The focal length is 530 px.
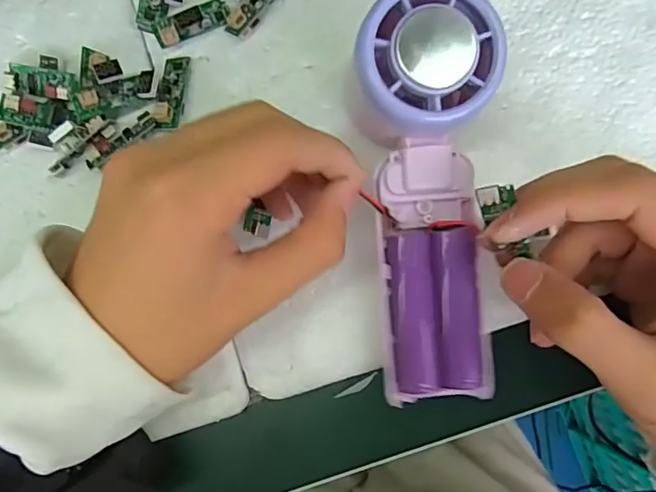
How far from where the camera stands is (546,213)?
0.601ft

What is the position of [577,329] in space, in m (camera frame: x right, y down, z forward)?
(0.081, 0.027, 0.177)

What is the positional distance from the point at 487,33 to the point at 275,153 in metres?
0.094

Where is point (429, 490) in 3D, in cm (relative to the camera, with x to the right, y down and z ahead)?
(7.1, 17.1, 37.7)

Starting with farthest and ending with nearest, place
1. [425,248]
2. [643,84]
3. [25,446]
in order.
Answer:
1. [643,84]
2. [425,248]
3. [25,446]

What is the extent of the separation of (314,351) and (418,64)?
13.1cm

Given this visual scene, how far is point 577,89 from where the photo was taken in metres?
0.253

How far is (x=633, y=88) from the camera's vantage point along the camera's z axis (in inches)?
9.86

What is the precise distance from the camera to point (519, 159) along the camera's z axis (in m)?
0.253

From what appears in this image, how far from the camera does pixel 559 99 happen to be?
0.829 feet

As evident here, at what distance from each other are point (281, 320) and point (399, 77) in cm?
11.9

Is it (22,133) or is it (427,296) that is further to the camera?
(22,133)

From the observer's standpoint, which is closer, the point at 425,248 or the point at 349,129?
the point at 425,248

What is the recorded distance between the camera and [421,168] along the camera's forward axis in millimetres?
222

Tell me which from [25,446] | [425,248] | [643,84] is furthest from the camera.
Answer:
[643,84]

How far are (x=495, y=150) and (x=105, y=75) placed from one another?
0.186 meters

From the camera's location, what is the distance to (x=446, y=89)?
0.202 m

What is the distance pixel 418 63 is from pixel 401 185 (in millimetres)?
48

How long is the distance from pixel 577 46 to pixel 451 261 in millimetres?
122

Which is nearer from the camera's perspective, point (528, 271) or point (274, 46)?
point (528, 271)

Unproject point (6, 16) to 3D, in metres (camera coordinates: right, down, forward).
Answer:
(-0.173, -0.123, 0.280)

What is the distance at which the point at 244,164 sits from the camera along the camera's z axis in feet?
0.560

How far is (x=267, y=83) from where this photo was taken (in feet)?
0.875
